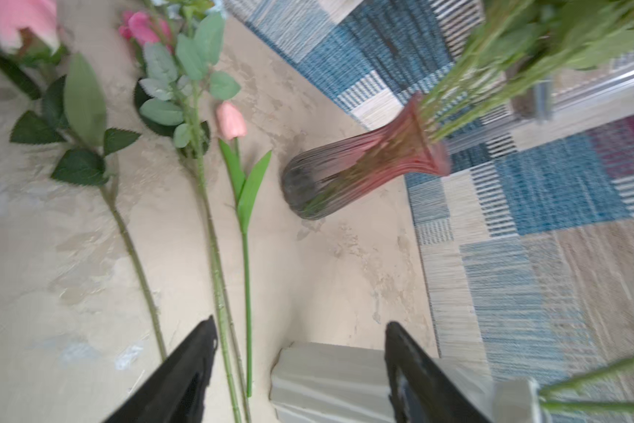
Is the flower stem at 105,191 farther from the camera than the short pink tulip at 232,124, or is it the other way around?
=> short pink tulip
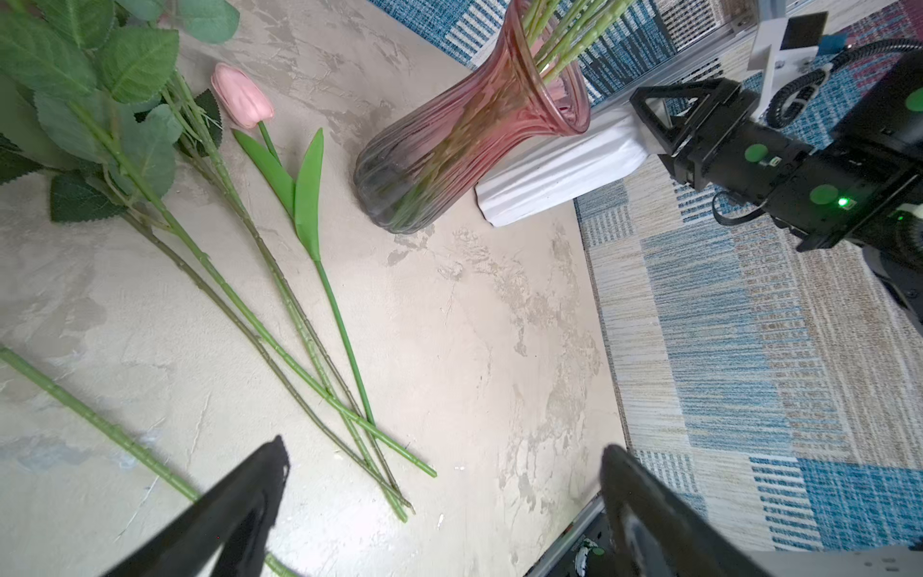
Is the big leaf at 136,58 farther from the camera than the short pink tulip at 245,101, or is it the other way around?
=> short pink tulip
